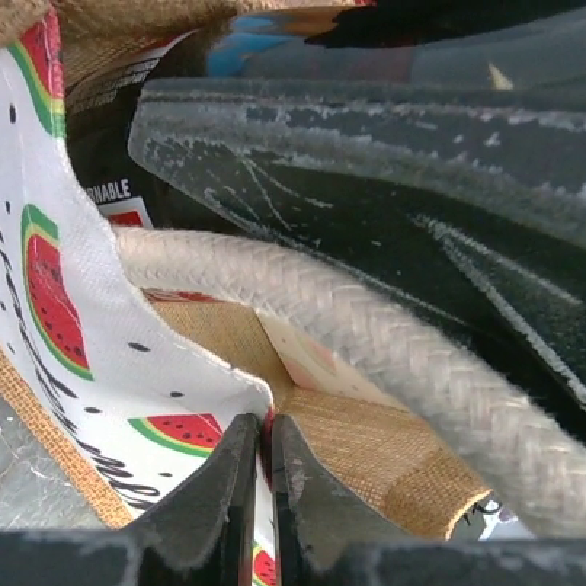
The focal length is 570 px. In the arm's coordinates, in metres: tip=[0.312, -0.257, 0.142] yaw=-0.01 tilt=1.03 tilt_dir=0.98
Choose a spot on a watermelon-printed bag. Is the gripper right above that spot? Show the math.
Watermelon-printed bag: at (127, 340)
Where the gripper would land: (261, 421)
Gap right in the picture ≈ -0.036 m
Gap up in the picture ≈ 0.023 m
Picture right, in the arm's axes = (cos(yaw), sin(yaw)) = (cos(-0.01), sin(-0.01)) = (1.000, -0.010)
Picture up, in the arm's axes = (-sin(yaw), cos(yaw)) = (0.010, 1.000)
Move = gap right * picture right + gap up * picture up = -0.036 * (1.000, -0.010) + 0.023 * (0.010, 1.000) = (-0.036, 0.023) m
Goal = tip + move = (0.312, -0.257) + (-0.036, 0.023) = (0.276, -0.234) m
Length of the move = sqrt((-0.036)^2 + 0.023^2) = 0.043 m
Lined up (within 0.02 m)? 0.043 >= 0.02, so no
